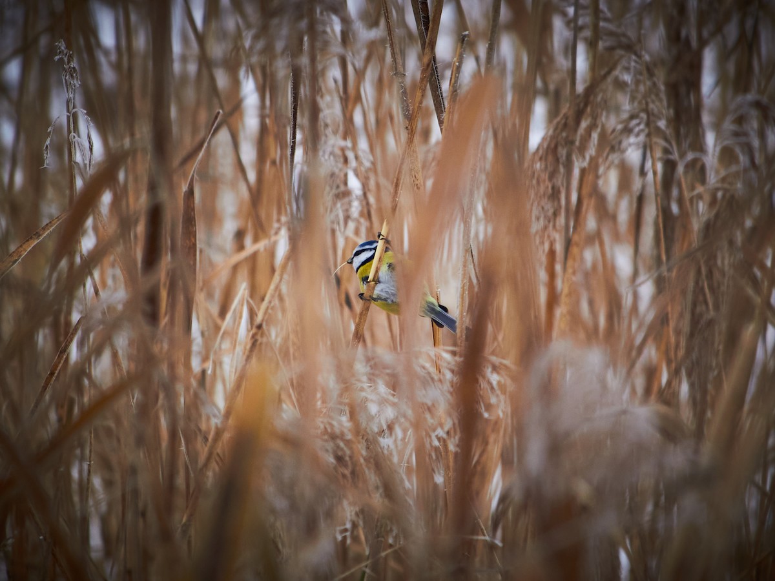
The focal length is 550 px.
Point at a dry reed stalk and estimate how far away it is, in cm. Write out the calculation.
Position in the image: (232, 397)
Edges: (181, 534), (286, 251)
Span in pixels = √((286 - 181)² + (534 - 251)²) = 302 px
Physical span ≈ 26.7 cm
Depth = focal length × physical span / span in pixels = 550 × 26.7 / 302 = 48.6 cm
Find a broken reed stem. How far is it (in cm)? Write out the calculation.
Position in the image: (190, 236)
Edges: (186, 336), (218, 109)
Span in pixels = √((218 - 186)² + (336 - 109)²) = 229 px
Physical span ≈ 22.0 cm
Depth = focal length × physical span / span in pixels = 550 × 22.0 / 229 = 52.8 cm
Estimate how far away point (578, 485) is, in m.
0.41
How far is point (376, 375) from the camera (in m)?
0.47
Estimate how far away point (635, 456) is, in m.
0.39
